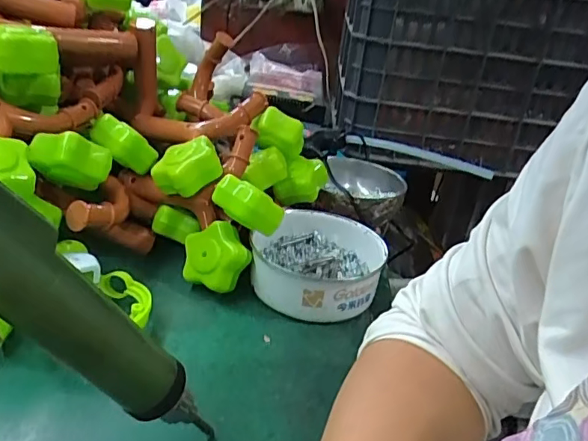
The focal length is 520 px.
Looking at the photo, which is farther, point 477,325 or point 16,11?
point 16,11

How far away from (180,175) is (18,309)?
10.26 inches

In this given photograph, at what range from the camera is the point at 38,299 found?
0.26 metres

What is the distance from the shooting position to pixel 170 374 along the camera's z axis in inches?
12.50

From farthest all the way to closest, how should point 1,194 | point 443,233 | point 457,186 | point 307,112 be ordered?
point 443,233, point 457,186, point 307,112, point 1,194

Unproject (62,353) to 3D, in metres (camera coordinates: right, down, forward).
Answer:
(-0.125, 0.072, 0.279)

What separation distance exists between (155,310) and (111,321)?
7.45 inches

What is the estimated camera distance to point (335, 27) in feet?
3.74

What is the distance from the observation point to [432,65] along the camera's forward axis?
2.227ft

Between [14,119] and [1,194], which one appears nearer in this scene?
[1,194]

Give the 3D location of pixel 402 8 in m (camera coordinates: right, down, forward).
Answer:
(0.137, -0.268, 0.654)

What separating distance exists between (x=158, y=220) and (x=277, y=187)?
0.442 feet

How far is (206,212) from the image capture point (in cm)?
56.6

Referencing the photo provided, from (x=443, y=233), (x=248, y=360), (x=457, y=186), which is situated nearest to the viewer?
(x=248, y=360)

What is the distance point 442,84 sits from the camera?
69.3 centimetres

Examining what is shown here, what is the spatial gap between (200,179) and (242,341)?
16.2cm

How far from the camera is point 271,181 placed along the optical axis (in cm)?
57.7

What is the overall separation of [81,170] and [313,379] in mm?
274

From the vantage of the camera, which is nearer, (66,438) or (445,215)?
(66,438)

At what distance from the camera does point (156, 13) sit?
89.8 cm

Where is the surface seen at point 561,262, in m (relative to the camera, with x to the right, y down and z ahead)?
(0.113, 0.018, 0.218)

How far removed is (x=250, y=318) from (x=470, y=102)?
0.44 m

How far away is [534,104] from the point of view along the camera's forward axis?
27.74 inches
